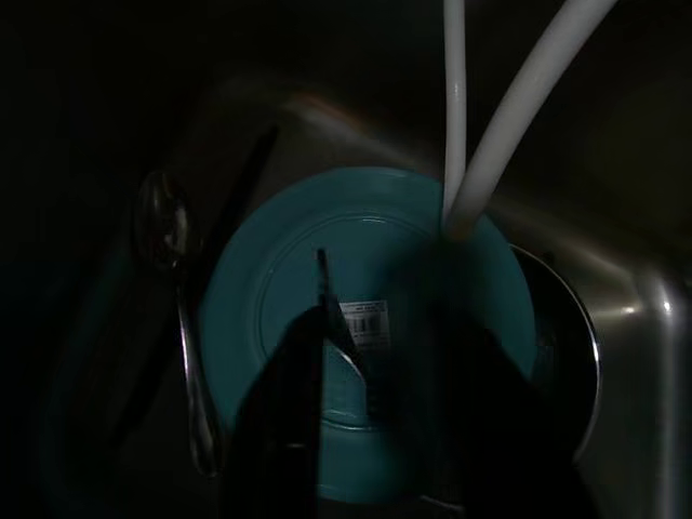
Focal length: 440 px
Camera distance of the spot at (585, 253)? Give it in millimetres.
343 mm or so.
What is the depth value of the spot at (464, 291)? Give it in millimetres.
241 mm, roughly.
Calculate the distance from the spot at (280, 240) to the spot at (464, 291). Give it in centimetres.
They're about 10.8 cm apart.
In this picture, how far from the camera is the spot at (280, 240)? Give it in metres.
The camera is 0.253 m from the spot at (280, 240).
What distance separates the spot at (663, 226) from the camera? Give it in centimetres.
About 31.5 cm from the camera.
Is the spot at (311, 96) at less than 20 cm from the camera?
no
